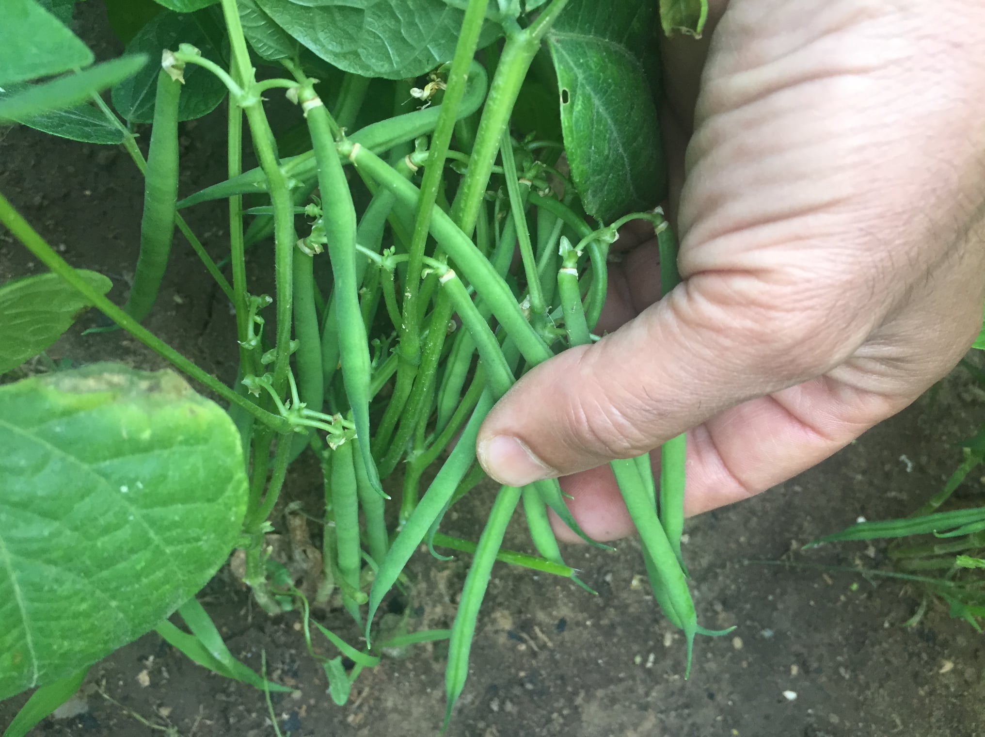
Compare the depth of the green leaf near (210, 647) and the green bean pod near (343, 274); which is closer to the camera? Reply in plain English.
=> The green bean pod sits closer.
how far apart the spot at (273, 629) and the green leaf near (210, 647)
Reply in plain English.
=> I get 6.4 cm.
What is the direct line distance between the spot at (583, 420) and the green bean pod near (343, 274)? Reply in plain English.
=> Roughly 7.7 cm.
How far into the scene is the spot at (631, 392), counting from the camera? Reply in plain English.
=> Maybe 24.9 cm.
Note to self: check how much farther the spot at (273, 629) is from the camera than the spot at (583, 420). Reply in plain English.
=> 13.5 cm, approximately.
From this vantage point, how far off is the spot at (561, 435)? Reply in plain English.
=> It's about 26.3 cm away.
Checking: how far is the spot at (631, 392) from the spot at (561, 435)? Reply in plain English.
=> Close to 2.6 cm.
